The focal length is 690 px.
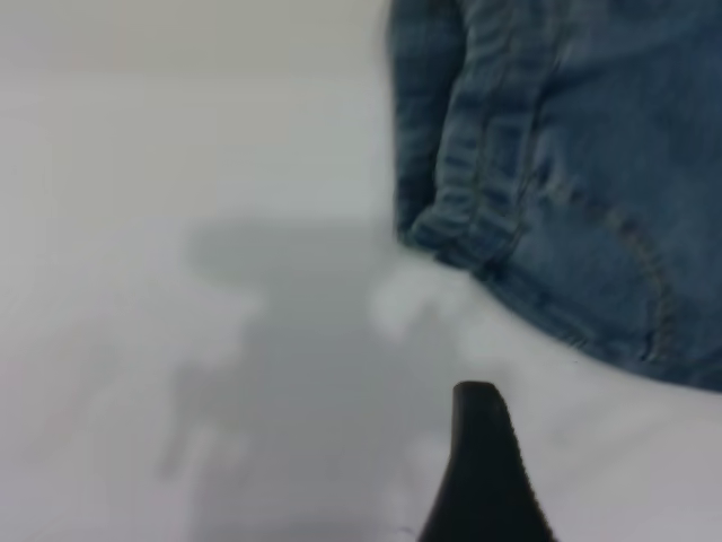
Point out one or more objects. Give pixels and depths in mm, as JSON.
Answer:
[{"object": "waistband", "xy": [474, 180], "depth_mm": 310}]

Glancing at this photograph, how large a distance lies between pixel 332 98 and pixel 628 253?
165 millimetres

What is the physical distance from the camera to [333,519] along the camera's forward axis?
0.347m

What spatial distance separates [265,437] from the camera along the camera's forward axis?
1.128 feet

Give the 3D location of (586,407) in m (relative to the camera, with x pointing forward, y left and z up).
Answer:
(0.361, -0.113, -0.066)

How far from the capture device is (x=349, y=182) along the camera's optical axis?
1.143ft

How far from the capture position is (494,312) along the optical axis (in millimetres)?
355

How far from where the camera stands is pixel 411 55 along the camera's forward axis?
0.327 metres

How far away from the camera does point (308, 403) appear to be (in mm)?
346

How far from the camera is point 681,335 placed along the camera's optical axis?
345mm

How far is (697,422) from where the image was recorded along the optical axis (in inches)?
14.46

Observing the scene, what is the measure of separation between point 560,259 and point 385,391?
0.354ft

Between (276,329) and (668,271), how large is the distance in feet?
0.638

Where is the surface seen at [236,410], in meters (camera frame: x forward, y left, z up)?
(0.342, 0.065, -0.065)

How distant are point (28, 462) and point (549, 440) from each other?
0.835ft
